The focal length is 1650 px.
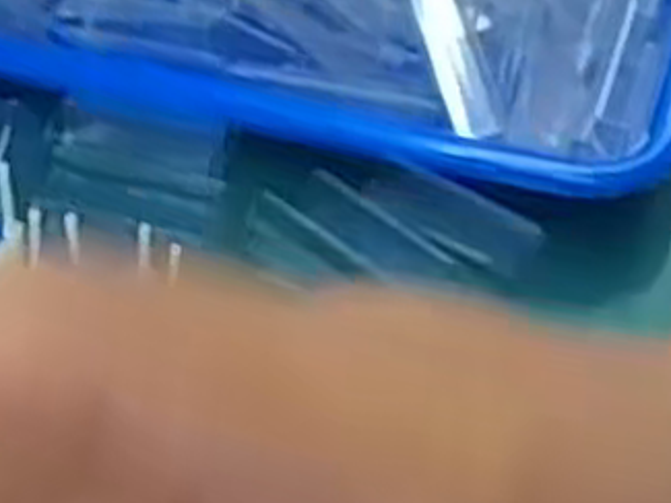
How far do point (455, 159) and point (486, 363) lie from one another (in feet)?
1.04

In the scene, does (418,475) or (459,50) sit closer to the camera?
(418,475)

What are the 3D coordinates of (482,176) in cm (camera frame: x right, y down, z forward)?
(4.4, -2.3, 49.2)

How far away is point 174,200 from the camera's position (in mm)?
506

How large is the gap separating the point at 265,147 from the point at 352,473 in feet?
1.17

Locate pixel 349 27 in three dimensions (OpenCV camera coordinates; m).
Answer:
(0.005, -0.073, 0.533)

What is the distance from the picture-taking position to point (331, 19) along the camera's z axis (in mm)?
535

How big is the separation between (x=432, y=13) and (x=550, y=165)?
0.221ft

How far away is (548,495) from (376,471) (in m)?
0.02

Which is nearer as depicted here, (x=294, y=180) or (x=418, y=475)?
(x=418, y=475)

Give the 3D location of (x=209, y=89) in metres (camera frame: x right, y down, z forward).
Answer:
(-0.040, -0.051, 0.516)

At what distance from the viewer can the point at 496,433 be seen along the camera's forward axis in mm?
172

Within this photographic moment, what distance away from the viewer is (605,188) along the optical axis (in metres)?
0.48

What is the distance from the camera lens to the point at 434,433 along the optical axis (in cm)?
16.7

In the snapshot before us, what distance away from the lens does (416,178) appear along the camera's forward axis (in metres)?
0.50

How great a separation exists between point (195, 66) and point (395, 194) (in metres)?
0.08

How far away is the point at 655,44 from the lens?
539 millimetres

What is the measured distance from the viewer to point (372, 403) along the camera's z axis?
16.5 centimetres

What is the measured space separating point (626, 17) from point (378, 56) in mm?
81

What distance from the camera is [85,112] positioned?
0.52 metres
